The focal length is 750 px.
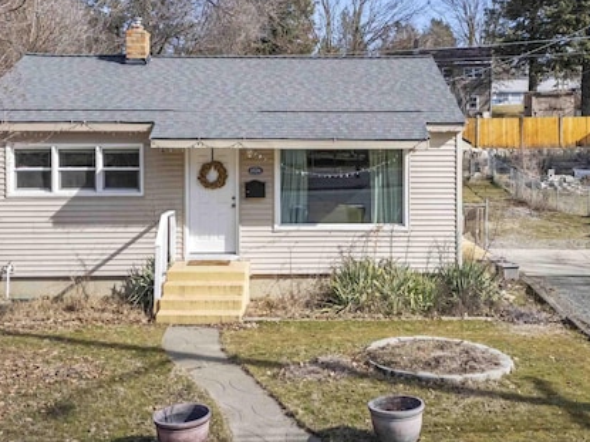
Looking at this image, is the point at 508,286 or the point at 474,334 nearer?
the point at 474,334

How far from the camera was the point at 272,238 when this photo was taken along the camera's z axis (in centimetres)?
1198

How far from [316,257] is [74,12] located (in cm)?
1813

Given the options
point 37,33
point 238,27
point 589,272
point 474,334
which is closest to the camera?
point 474,334

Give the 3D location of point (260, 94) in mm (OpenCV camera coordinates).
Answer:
(-599, -2216, 13045)

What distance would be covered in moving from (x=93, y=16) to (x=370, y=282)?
21.5 meters

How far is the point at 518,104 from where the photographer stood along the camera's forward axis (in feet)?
230

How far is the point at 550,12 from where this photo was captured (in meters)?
40.6

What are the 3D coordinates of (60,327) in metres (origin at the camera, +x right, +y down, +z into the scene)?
(-3.21, 1.46, 10.11)

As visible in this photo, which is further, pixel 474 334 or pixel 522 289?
pixel 522 289

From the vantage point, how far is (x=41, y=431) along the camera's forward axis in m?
6.05

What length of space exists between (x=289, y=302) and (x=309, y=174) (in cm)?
205

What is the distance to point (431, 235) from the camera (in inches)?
477

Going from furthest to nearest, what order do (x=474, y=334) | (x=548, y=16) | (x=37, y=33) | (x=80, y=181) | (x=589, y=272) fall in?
1. (x=548, y=16)
2. (x=37, y=33)
3. (x=589, y=272)
4. (x=80, y=181)
5. (x=474, y=334)

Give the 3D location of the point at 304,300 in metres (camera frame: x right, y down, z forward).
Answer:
(0.15, 1.24, 11.78)

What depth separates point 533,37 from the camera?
41.8m

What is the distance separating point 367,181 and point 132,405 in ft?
21.0

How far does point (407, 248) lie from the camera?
1209cm

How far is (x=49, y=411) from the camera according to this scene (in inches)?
258

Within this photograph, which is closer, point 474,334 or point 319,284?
point 474,334

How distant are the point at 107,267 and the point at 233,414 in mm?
5808

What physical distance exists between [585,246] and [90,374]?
13.9 metres

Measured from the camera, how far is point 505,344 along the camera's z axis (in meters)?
9.25
